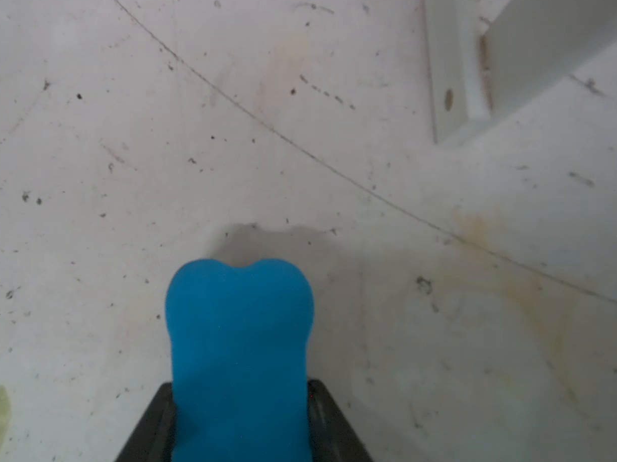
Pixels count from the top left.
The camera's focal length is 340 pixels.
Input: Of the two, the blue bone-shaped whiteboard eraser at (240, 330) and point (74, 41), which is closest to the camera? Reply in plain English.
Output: the blue bone-shaped whiteboard eraser at (240, 330)
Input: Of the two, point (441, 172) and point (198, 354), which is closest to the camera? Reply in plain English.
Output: point (198, 354)
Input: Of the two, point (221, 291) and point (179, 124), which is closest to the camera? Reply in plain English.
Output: point (221, 291)
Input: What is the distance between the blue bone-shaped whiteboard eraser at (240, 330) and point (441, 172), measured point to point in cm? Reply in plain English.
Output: I get 7.4 cm.
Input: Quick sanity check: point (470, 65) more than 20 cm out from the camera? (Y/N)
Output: N
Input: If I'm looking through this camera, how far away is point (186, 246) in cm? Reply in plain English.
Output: I'd estimate 10.9 cm.
